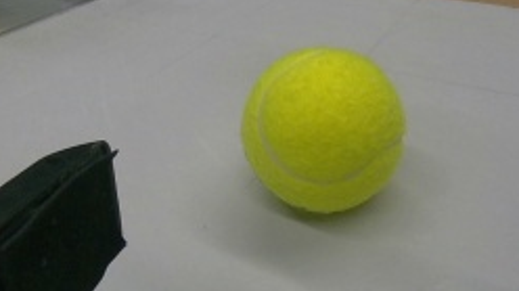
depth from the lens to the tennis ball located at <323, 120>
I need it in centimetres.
Around 15.5 cm.
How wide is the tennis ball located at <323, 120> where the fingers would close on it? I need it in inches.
Around 2.4 in.
